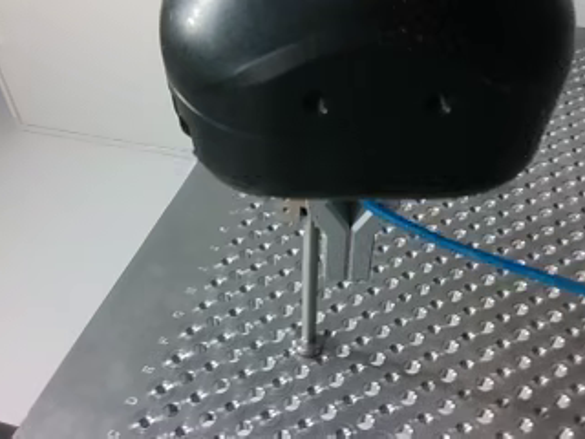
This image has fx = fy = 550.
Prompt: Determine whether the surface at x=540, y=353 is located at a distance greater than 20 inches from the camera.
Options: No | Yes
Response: No

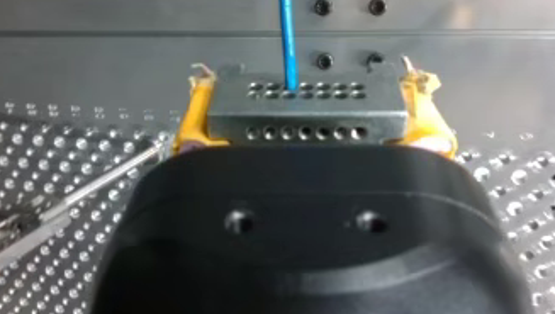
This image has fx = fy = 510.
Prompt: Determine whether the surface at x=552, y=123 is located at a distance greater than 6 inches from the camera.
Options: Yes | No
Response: Yes

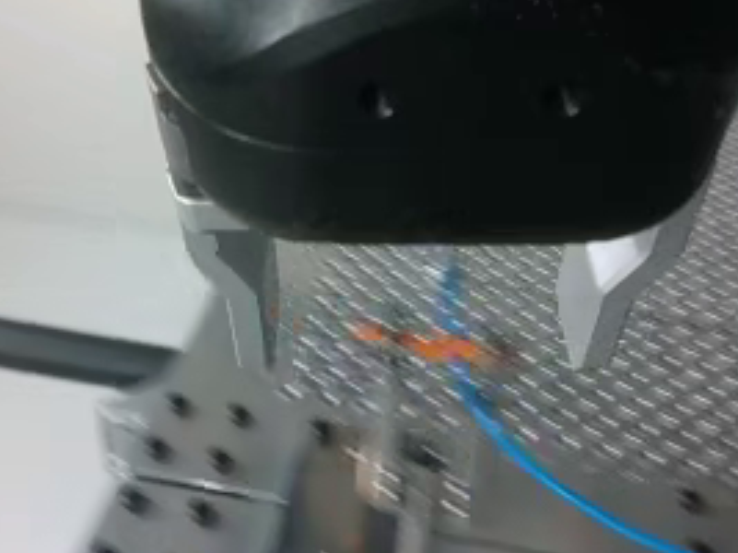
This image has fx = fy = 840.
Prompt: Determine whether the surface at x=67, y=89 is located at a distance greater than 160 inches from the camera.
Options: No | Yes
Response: No

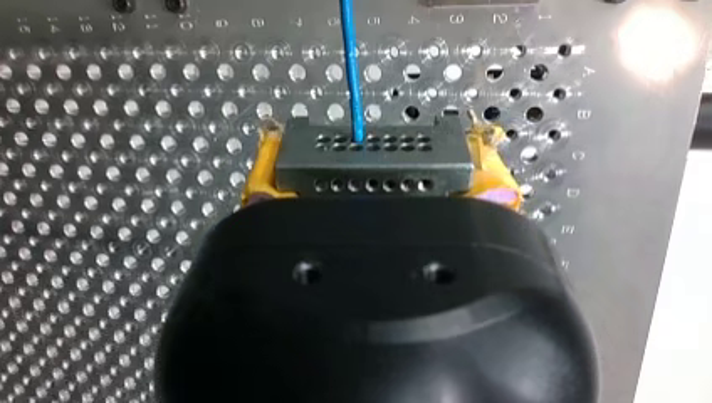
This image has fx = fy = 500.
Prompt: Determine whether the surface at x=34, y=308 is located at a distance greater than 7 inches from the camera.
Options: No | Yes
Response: Yes

